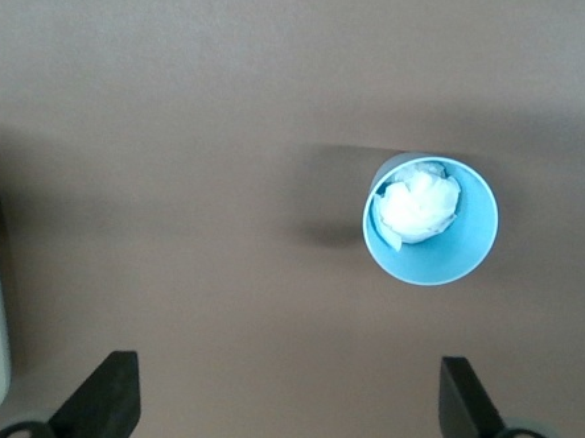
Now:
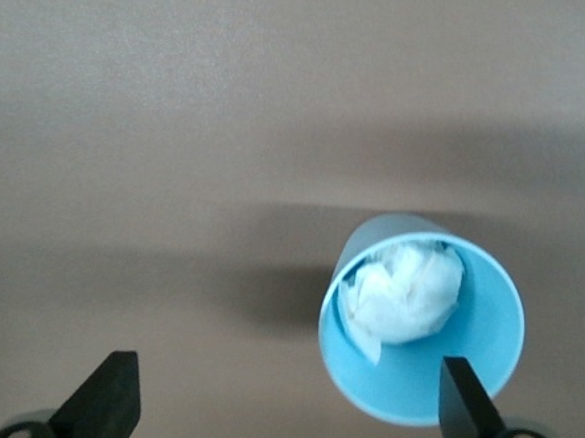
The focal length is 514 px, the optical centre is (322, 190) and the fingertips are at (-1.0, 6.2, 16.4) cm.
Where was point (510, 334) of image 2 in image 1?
[488, 233]
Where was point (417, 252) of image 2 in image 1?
[428, 177]
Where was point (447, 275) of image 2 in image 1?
[448, 194]
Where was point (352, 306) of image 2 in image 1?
[382, 211]
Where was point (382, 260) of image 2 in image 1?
[403, 181]
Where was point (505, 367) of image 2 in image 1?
[481, 254]
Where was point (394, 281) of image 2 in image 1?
[411, 196]
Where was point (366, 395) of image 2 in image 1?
[393, 269]
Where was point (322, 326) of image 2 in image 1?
[364, 224]
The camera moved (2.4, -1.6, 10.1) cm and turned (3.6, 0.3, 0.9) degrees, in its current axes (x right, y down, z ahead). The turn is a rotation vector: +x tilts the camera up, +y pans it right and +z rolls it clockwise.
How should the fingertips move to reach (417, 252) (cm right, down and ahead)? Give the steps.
Same point in image 1: (428, 177)
Lens distortion: small
Corrected for the turn = (428, 177) rotated by (-3.6, -0.3, -0.9) degrees = (425, 208)
Parallax in y = 208 - 252 = -44 px
Pixels from centre = 208 - 190 = 18 px
Depth = (focal length * move down - pixels from centre * move ahead) / parallax = (514 * (-1.6) - 18 * 10.1) / (-44) = (-822.4 - 181.8) / (-44) = -1004.2 / (-44) = 22.8 cm
Right of the camera = (x - centre x) * depth / focal length = (417 - 322) * 22.8 / 514 = 4.2 cm
Down from the camera = (y - centre y) * depth / focal length = (252 - 190) * 22.8 / 514 = 2.8 cm
Offset = (right, down, depth) - fingertips = (4.2, 2.8, 22.8) - (-1.0, 6.2, 16.4) = (5.2, -3.4, 6.4) cm
Between the fingers? no
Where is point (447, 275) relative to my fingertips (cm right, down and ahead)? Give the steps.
Same point in image 1: (448, 194)
Lens distortion: small
Corrected for the turn = (448, 194) rotated by (-3.6, -0.3, -0.9) degrees = (446, 224)
Parallax in y = 224 - 275 = -51 px
Pixels from centre = 224 - 190 = 34 px
Depth = (focal length * move down - pixels from centre * move ahead) / parallax = (514 * (-1.6) - 34 * 10.1) / (-51) = (-822.4 - 343.4) / (-51) = -1165.8 / (-51) = 22.9 cm
Right of the camera = (x - centre x) * depth / focal length = (447 - 322) * 22.9 / 514 = 5.6 cm
Down from the camera = (y - centre y) * depth / focal length = (275 - 190) * 22.9 / 514 = 3.8 cm
Offset = (right, down, depth) - fingertips = (5.6, 3.8, 22.9) - (-1.0, 6.2, 16.4) = (6.6, -2.4, 6.5) cm
Between the fingers? no
